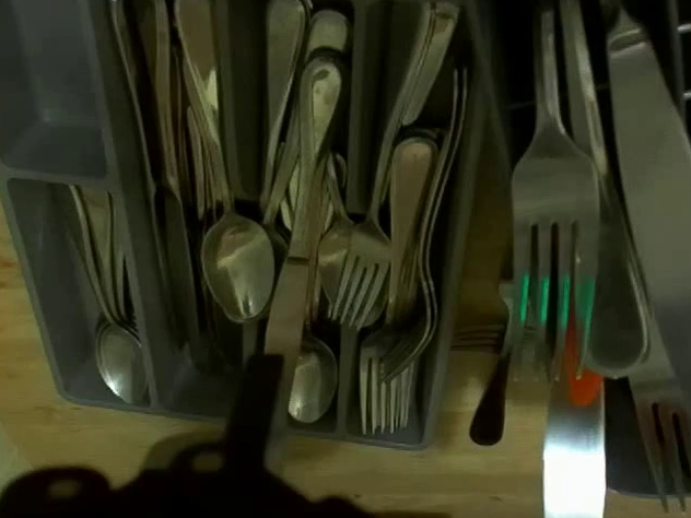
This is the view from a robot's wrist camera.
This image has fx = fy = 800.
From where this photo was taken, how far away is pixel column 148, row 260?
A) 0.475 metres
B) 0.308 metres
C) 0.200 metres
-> A
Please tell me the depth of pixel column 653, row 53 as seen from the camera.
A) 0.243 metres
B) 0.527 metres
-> A
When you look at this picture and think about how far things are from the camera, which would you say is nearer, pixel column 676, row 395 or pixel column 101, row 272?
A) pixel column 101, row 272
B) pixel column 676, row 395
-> B
